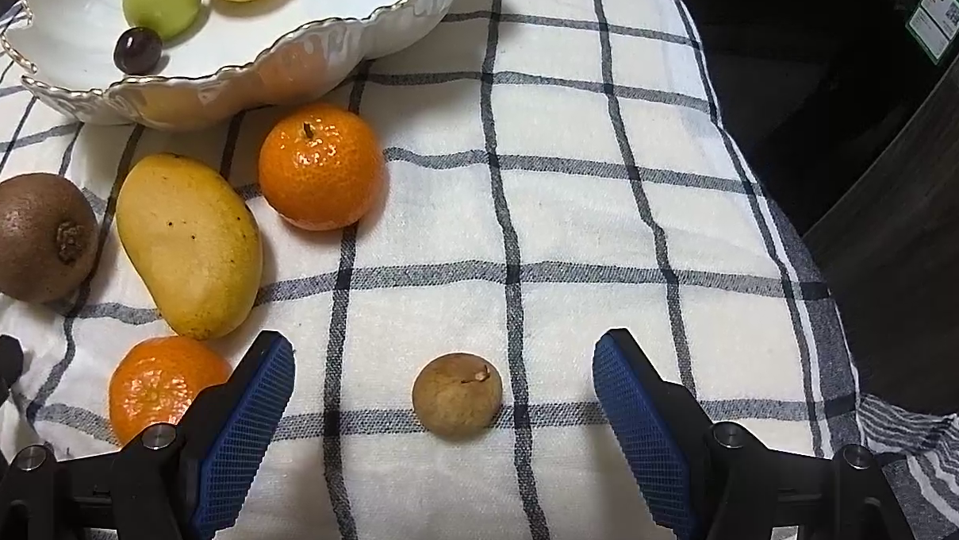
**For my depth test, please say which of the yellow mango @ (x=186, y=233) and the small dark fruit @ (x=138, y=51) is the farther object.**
small dark fruit

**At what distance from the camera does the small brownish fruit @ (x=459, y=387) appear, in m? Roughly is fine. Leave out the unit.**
0.13

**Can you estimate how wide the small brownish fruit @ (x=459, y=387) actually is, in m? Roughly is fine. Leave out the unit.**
0.03

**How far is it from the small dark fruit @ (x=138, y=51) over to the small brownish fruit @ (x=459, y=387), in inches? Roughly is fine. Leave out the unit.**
9

